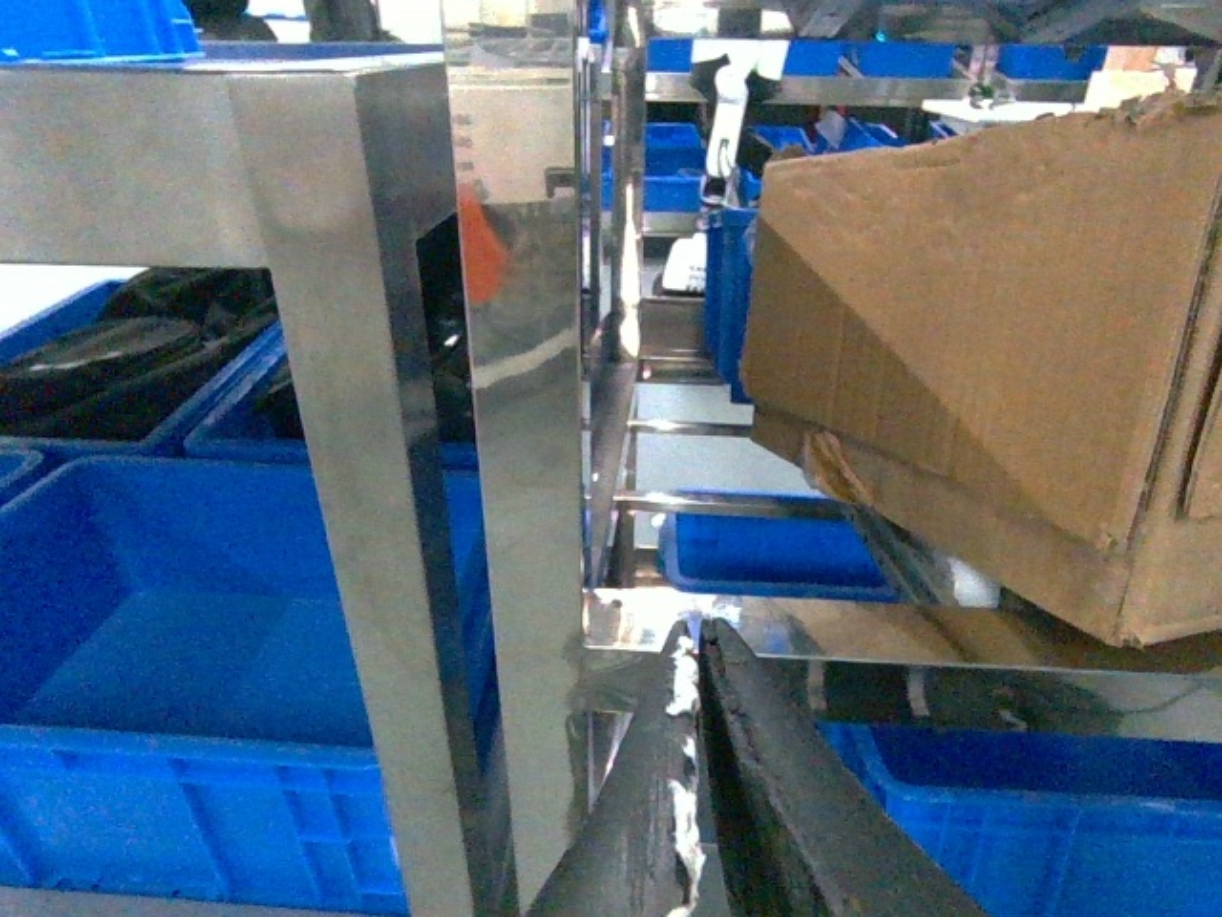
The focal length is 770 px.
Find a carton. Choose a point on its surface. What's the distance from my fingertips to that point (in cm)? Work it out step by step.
Where the fingertips would meet: at (695, 650), depth ≈ 10.0 cm
Carton: at (993, 363), depth ≈ 32.9 cm
Forward = object depth - fingertip depth = 32.9 - 10.0 = 22.9 cm
Right of the fingertips ≈ 14.7 cm
Down from the fingertips ≈ -7.1 cm
Total distance = √(forward² + right² + down²) = √(22.9² + 14.7² + (-7.1)²) = 28.1 cm
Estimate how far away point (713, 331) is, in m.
0.849
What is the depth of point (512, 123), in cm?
22.8
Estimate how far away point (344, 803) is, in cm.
49.3
